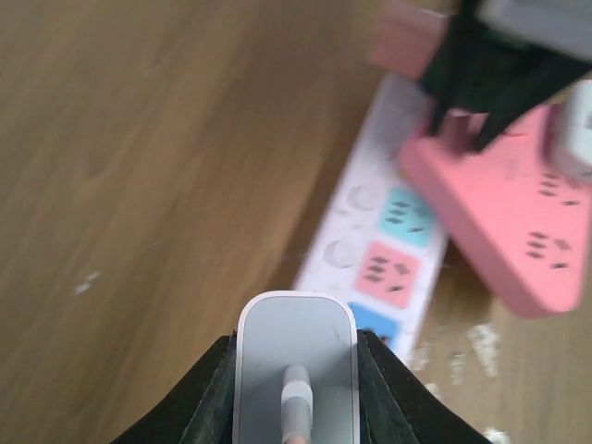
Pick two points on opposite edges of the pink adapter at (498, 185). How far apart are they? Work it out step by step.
True size ~ 12.6 cm
Edge pixels: (466, 116), (559, 313)
Size in pixels = sqrt((559 - 466)**2 + (313 - 116)**2) = 218 px
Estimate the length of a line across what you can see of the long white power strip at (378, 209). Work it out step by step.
True size ~ 7.9 cm
Edge pixels: (335, 191), (446, 238)
Size in pixels = sqrt((446 - 335)**2 + (238 - 191)**2) = 121 px
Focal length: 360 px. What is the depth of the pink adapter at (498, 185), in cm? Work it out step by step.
Distance = focal length * true size / size in pixels = 360 * 12.6 / 218 = 20.8 cm
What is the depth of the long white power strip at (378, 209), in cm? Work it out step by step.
Distance = focal length * true size / size in pixels = 360 * 7.9 / 121 = 23.5 cm
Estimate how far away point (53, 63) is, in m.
0.301
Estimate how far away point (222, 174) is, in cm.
27.5
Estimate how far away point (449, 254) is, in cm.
26.3
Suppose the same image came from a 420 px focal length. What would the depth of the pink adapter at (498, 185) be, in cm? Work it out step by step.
Distance = focal length * true size / size in pixels = 420 * 12.6 / 218 = 24.3 cm
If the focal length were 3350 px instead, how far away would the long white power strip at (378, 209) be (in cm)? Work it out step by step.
Distance = focal length * true size / size in pixels = 3350 * 7.9 / 121 = 218.7 cm
